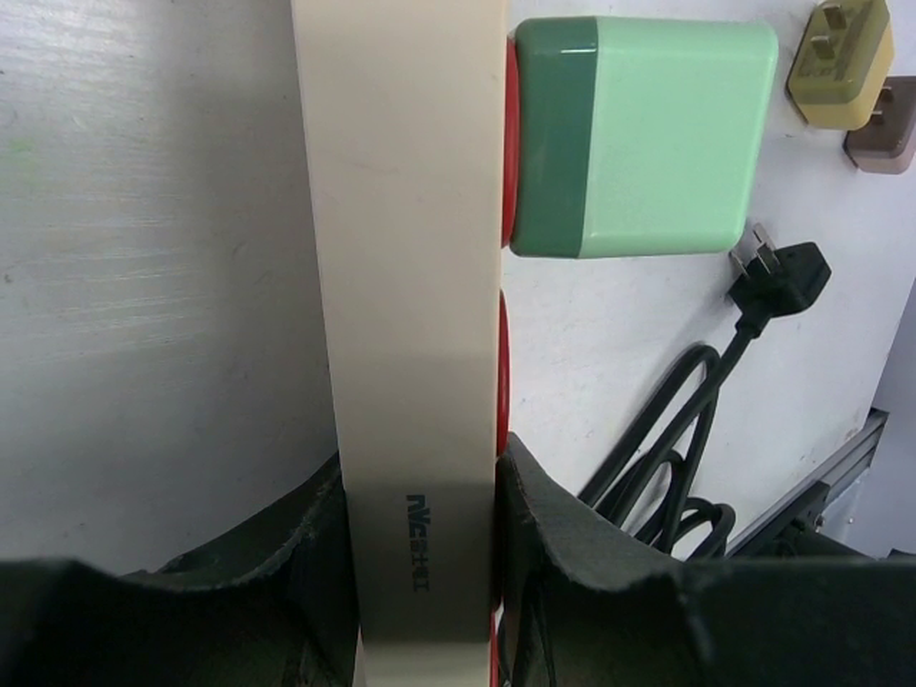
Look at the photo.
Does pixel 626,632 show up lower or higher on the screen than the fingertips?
Lower

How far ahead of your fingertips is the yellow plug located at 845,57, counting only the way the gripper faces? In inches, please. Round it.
About 6 in

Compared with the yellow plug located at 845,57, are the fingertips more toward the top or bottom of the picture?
Bottom

